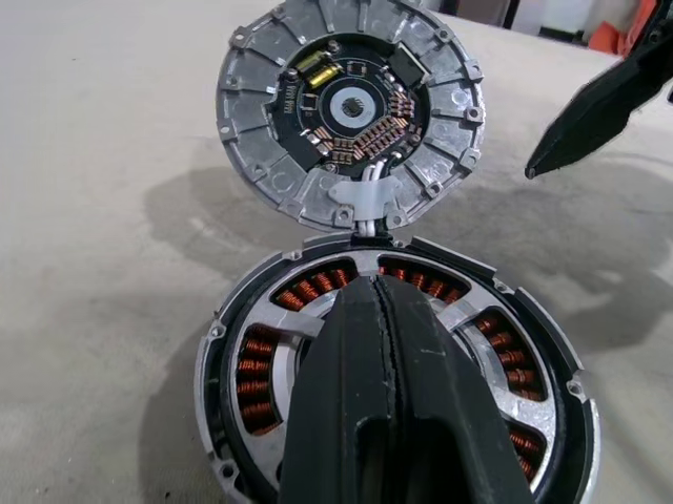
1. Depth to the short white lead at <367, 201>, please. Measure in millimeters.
Roughly 135 mm
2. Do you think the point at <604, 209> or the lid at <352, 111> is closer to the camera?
The lid at <352, 111>
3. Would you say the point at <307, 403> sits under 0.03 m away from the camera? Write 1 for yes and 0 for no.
0
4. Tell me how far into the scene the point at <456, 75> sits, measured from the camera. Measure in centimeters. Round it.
Roughly 14 cm
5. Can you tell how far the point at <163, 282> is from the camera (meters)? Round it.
Roughly 0.14 m
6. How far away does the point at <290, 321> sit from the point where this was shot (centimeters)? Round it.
Roughly 11 cm
